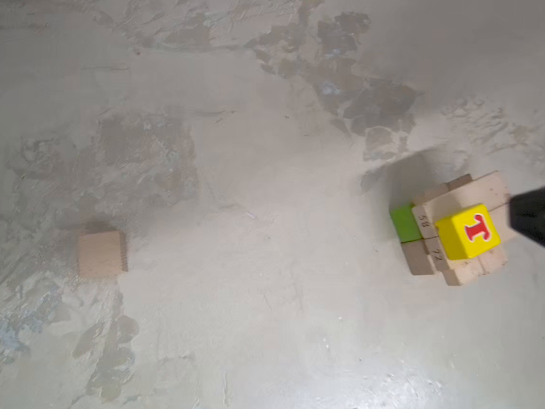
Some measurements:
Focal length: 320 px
So in this shot, is the plain tan cube seen at (x=102, y=248) right or left of the lime-green brick seen at (x=401, y=216)?
left

Toward the yellow cube seen at (x=468, y=236): must the plain tan cube seen at (x=102, y=248) shift left or right in the frame?
right

Estimate the width of the plain tan cube seen at (x=102, y=248): is it above 16 mm? True or false?
true

